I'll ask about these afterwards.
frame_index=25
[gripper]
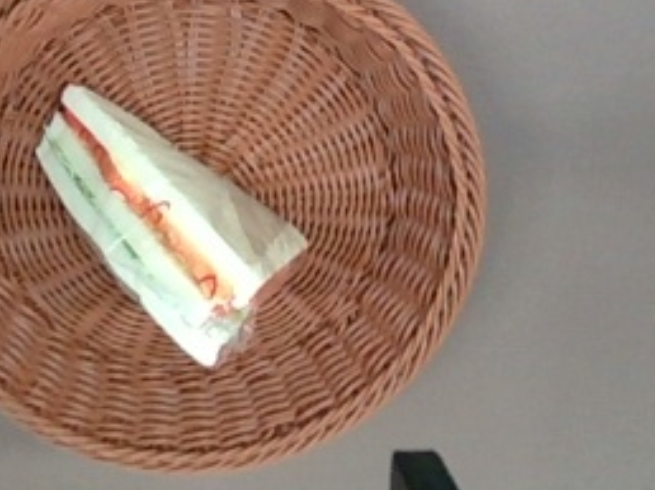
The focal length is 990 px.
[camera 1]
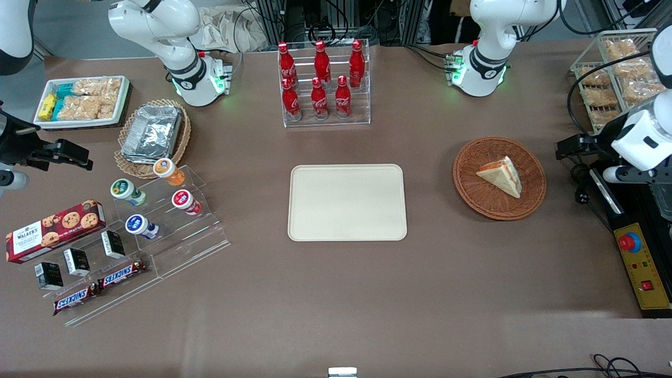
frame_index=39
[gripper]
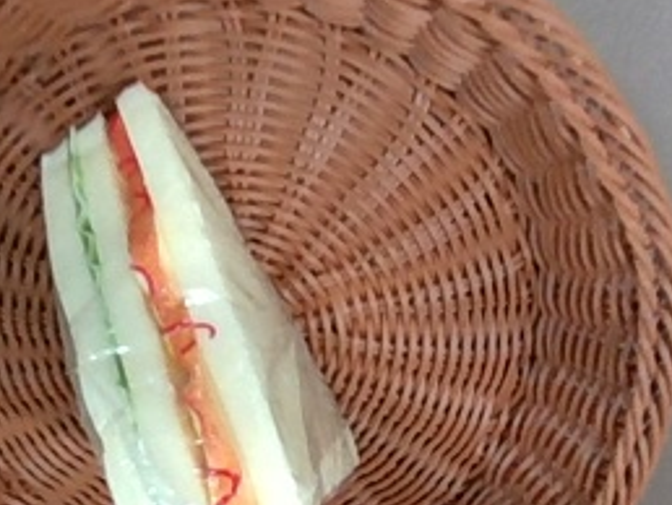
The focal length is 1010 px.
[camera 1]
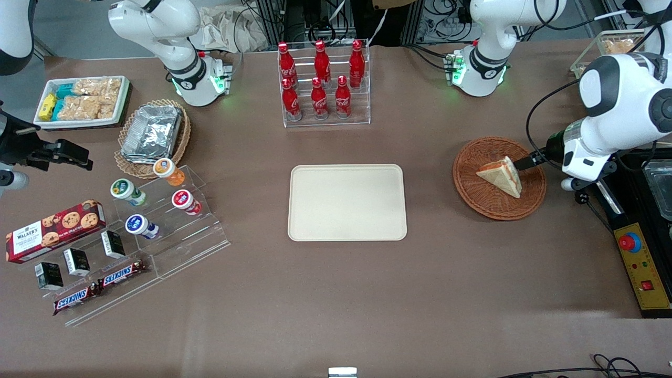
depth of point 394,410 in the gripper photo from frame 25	618 millimeters.
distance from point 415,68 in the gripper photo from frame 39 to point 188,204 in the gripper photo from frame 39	89 millimeters.
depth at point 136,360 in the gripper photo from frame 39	279 millimeters.
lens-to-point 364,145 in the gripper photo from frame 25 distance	523 millimeters.
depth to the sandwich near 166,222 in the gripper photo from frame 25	441 millimeters.
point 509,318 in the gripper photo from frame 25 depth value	602 millimeters.
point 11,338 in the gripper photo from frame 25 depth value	525 millimeters.
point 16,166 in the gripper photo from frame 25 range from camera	502 millimeters.
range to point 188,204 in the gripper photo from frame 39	296 millimeters.
